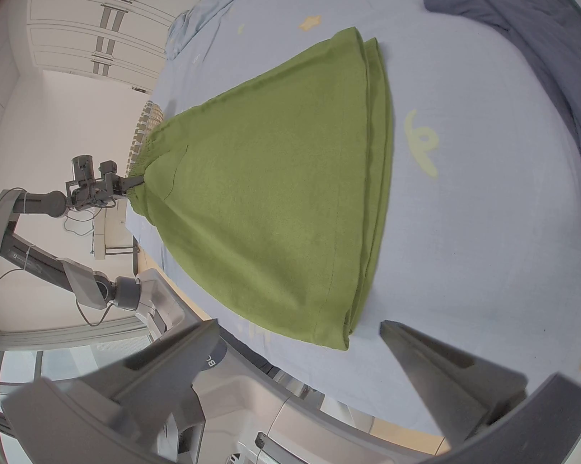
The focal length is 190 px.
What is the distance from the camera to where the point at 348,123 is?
0.438 ft

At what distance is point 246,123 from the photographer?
197 mm

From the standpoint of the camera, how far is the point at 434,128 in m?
0.10

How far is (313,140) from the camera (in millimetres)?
152

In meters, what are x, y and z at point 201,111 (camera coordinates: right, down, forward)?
(-0.145, -0.196, 0.253)

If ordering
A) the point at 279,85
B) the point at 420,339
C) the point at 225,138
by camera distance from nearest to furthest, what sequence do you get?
the point at 420,339
the point at 279,85
the point at 225,138

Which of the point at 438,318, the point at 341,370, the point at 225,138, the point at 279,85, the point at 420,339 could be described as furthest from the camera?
the point at 225,138

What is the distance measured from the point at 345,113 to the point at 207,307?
0.30 meters

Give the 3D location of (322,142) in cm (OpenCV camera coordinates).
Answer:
(2.7, -7.6, 14.8)

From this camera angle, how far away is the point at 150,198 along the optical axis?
1.046 feet

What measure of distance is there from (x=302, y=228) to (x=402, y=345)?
0.11 m

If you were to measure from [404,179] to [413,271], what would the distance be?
63 millimetres

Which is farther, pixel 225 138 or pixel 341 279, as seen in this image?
pixel 225 138

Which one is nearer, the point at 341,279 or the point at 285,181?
the point at 341,279

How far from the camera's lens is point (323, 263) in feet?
0.47

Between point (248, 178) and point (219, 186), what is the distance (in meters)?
0.05

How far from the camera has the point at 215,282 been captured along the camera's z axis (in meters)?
0.20

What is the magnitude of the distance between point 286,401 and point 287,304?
0.14 meters

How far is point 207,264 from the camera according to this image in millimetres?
215

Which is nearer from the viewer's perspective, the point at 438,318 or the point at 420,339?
the point at 420,339

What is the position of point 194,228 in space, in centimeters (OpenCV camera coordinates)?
(-13.1, -0.5, 23.7)

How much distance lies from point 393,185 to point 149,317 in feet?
1.83

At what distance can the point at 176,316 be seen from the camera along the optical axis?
31.7 centimetres
